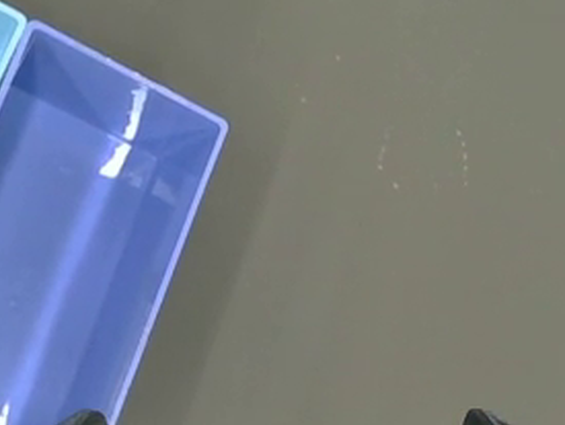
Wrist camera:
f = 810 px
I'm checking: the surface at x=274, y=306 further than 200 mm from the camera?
Yes
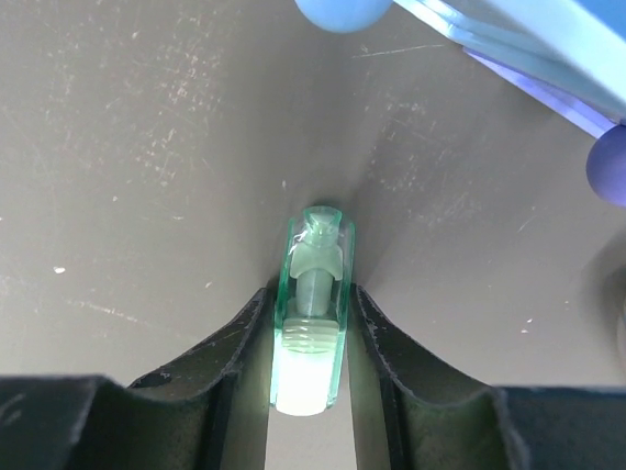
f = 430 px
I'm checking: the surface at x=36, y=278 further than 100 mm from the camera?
Yes
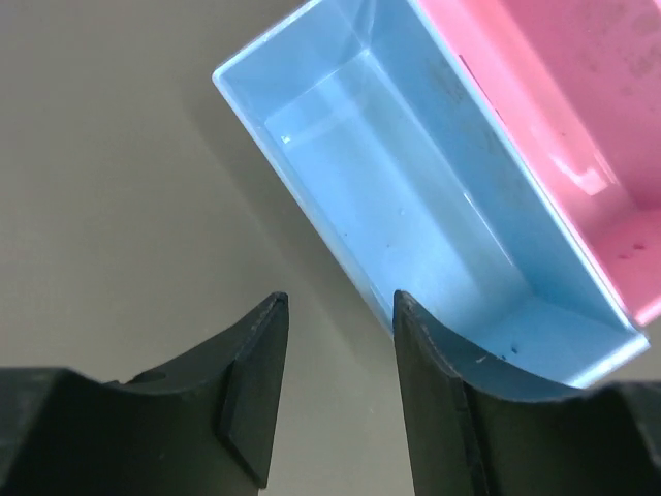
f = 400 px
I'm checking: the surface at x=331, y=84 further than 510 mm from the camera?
No
